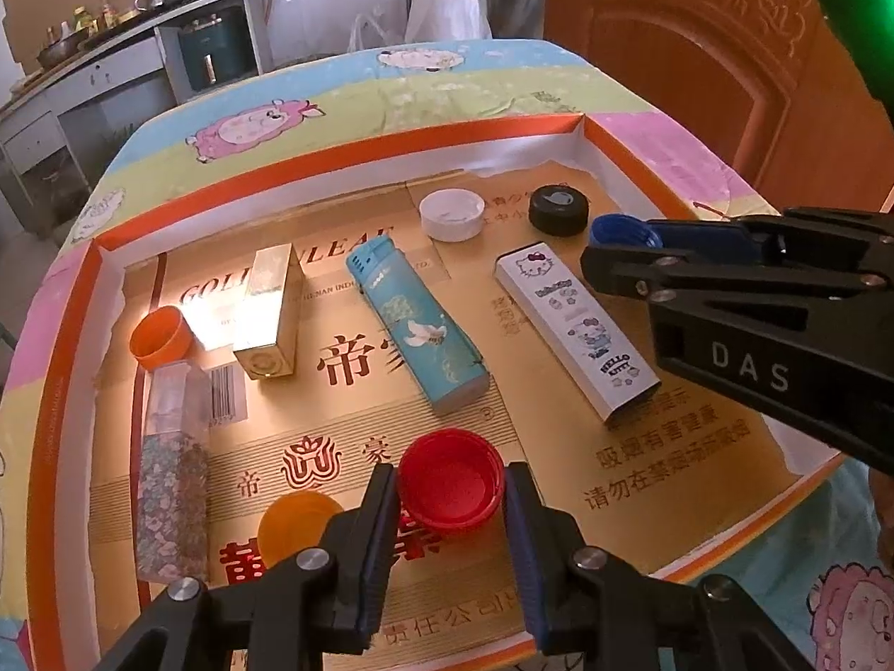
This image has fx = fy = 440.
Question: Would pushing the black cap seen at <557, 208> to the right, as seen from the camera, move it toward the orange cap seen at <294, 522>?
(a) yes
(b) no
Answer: b

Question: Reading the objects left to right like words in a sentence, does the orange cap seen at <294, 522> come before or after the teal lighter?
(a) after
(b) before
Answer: b

